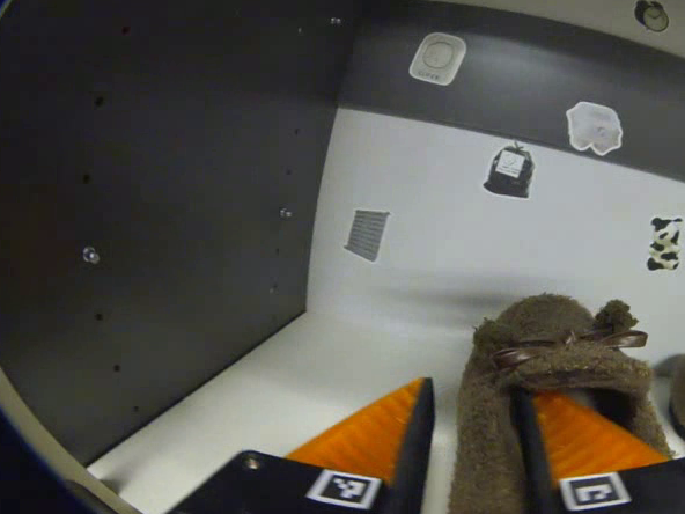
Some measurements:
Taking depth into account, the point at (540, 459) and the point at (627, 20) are thirty-three centimetres apart.
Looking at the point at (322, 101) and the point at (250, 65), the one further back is the point at (322, 101).
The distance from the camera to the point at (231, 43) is fifteen centimetres.
